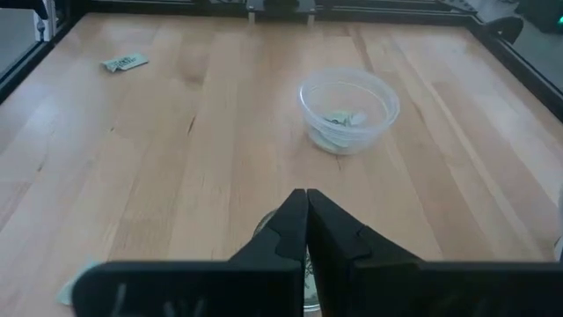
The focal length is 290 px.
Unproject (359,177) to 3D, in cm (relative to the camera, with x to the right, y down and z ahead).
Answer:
(8.1, 2.1, 29.8)

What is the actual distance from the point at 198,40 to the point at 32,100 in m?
0.24

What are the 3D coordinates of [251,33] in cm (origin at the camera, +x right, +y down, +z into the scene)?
(-5.2, -21.0, 48.7)

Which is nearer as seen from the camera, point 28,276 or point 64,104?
point 28,276

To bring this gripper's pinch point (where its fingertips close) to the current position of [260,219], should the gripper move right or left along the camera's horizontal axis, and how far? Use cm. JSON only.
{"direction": "left", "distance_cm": 2.9}

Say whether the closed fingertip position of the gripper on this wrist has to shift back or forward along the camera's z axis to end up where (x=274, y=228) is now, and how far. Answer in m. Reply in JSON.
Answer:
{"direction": "back", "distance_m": 0.037}

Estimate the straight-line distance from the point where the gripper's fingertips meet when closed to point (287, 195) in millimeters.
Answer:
171

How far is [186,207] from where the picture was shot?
0.865 ft

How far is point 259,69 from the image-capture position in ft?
1.37

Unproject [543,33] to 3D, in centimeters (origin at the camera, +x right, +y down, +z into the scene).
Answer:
(238.4, -111.8, 258.3)

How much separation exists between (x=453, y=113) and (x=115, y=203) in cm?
41.3

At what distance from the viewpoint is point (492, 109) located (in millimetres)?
388

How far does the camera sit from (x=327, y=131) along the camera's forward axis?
0.28 metres

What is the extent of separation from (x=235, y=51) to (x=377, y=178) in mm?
294

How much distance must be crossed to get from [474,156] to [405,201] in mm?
120

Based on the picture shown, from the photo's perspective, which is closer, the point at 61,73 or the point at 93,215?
the point at 93,215

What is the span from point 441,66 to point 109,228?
1.640 feet

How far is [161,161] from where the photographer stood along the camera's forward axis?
11.68 inches

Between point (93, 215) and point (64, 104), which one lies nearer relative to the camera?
point (93, 215)

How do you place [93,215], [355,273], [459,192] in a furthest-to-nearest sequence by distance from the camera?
[459,192] > [93,215] > [355,273]

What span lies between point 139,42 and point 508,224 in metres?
0.54

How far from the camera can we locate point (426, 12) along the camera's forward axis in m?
0.55

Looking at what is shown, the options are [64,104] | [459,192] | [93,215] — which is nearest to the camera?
[93,215]

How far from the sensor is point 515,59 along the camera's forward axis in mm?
454

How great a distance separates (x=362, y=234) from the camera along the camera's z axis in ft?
0.23

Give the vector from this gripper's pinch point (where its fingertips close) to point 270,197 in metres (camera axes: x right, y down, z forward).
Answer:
(-0.021, 0.021, 0.167)

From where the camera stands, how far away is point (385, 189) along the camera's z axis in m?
0.29
